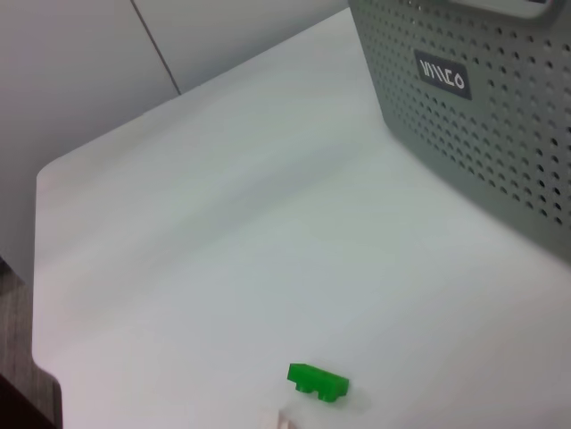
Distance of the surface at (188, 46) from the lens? 79.9 cm
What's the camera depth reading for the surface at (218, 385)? 34.2 cm
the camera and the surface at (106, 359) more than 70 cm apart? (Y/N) N
